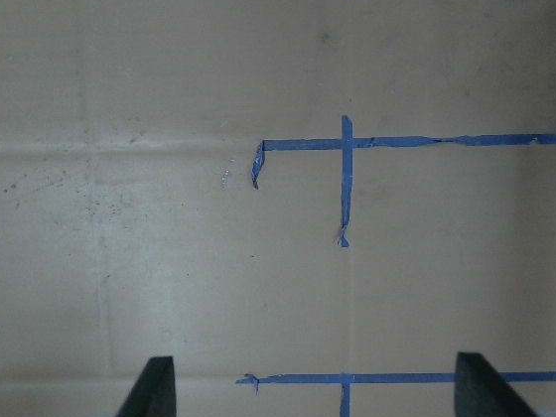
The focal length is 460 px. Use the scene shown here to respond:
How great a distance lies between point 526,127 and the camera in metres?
0.438

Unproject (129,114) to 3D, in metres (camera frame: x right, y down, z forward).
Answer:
(-0.143, -0.091, 0.444)

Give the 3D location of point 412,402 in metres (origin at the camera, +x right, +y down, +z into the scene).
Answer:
(0.140, 0.202, 0.484)

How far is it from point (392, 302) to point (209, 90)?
0.276 metres

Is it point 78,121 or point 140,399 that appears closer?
point 140,399

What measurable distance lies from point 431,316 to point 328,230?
0.449 ft

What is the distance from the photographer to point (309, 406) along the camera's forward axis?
48.8 cm

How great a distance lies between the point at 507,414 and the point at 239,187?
1.183 feet

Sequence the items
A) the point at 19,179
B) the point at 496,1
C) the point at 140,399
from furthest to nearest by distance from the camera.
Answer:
the point at 19,179, the point at 496,1, the point at 140,399

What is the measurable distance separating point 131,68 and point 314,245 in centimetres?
24.6

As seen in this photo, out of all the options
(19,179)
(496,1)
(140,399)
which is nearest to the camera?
(140,399)

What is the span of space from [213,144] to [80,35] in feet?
0.530

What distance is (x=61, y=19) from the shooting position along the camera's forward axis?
431 millimetres

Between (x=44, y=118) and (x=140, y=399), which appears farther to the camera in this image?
(x=44, y=118)

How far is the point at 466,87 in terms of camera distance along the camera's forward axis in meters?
0.434

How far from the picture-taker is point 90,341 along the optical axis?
48.2cm

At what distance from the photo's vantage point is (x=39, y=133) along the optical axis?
17.66 inches

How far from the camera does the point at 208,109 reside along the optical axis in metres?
0.442

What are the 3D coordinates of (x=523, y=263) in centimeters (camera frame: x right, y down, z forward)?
(24.4, 5.5, 45.9)

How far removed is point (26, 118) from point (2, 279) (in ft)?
0.546

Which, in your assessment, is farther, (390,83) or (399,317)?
(399,317)

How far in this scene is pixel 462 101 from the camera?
43.6cm

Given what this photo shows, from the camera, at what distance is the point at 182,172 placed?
1.483 feet
